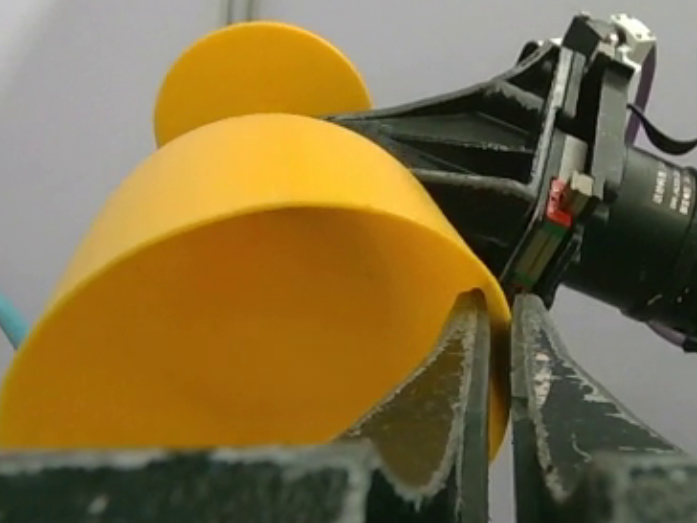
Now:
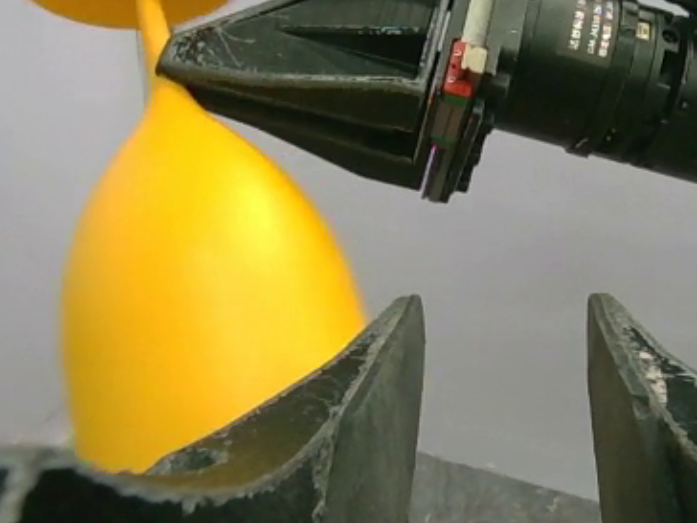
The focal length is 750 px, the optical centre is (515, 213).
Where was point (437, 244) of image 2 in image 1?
hidden
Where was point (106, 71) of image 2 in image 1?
hidden
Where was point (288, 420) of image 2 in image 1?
on the gripper
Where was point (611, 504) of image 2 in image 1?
on the gripper
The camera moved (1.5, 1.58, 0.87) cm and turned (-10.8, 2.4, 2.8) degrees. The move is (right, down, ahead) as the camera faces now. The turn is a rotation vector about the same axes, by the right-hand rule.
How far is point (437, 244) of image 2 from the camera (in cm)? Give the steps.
Same point in image 1: hidden, so can't triangulate
Depth by eye ≈ 76.5 cm
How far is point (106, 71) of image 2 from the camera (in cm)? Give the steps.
Same point in image 1: hidden, so can't triangulate
Depth by eye ≈ 74.8 cm
